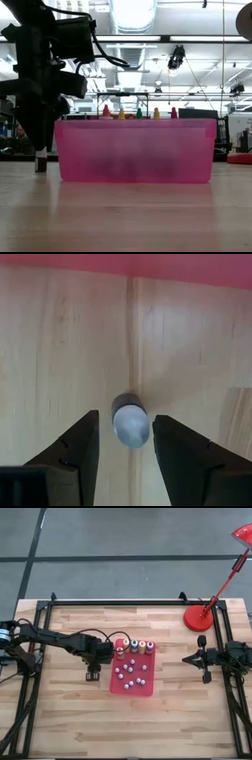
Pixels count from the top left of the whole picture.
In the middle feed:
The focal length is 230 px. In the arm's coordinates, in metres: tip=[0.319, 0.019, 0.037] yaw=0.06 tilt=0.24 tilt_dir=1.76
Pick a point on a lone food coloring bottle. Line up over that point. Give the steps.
Lone food coloring bottle: pixel (129, 422)
Going straight down, the gripper lands at: (129, 421)
Error right in the picture ≈ 0.000 m
Error up in the picture ≈ 0.001 m
Picture right, in the arm's axes = (cos(yaw), sin(yaw)) = (cos(0.06), sin(0.06)) = (0.998, 0.060)
Picture up, in the arm's axes = (-sin(yaw), cos(yaw)) = (-0.060, 0.998)
Move = error right · picture right + error up · picture up = 0.000 · (0.998, 0.060) + 0.001 · (-0.060, 0.998) = (0.000, 0.001) m
New position = tip + move = (0.319, 0.019) + (0.000, 0.001) = (0.319, 0.020) m
Distance to move = √(0.000² + 0.001²) = 0.001 m
Lined up already (within 0.02 m)? 0.001 < 0.02, so yes
